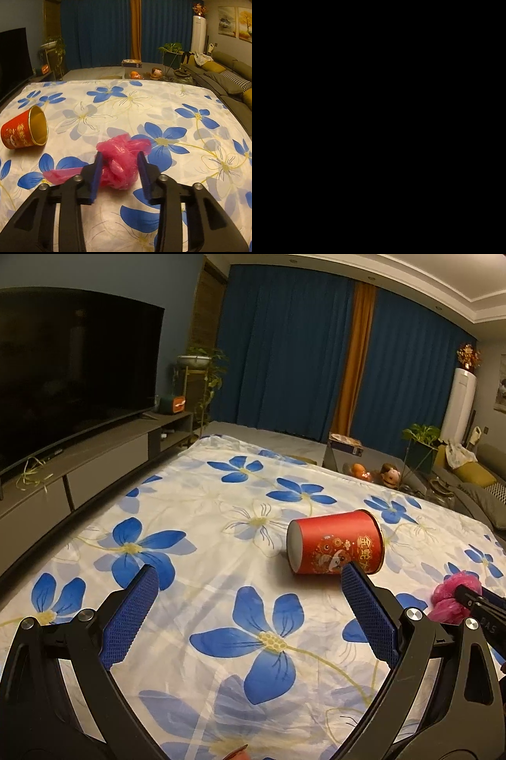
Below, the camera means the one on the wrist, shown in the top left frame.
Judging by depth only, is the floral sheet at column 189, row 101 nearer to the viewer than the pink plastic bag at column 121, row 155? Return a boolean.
False
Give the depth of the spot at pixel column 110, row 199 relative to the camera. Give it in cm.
Depth: 12.0 cm.
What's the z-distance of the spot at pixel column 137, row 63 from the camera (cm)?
That's 137.1 cm.
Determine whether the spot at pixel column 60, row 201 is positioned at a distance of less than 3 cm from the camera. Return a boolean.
False
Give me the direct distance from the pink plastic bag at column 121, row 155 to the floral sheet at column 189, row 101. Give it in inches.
Just about 10.7 in.
